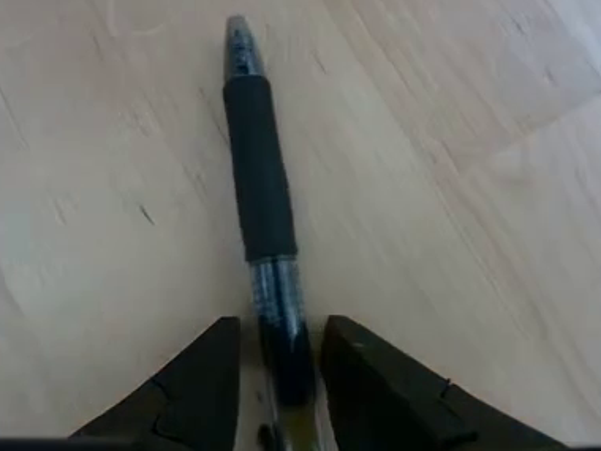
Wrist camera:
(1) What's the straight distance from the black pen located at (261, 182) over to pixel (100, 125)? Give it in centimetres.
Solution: 3.2 centimetres.
